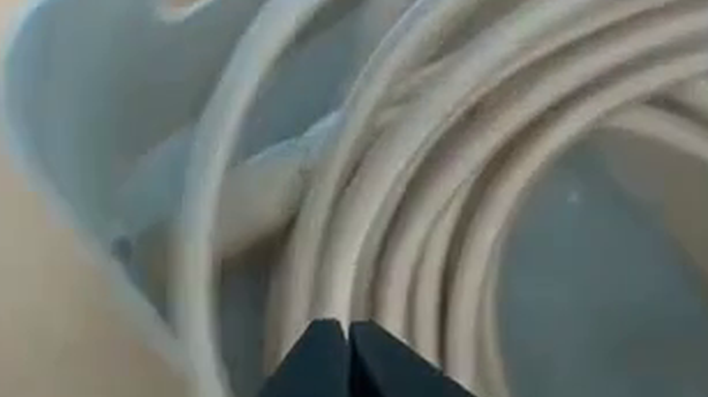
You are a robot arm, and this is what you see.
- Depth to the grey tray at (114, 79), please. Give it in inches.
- Approximately 6 inches.
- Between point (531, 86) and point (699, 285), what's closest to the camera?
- Point (531, 86).
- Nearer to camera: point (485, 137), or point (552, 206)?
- Point (485, 137).
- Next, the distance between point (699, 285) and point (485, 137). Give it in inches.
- Approximately 4 inches.
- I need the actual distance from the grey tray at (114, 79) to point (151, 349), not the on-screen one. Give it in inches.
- Approximately 3 inches.
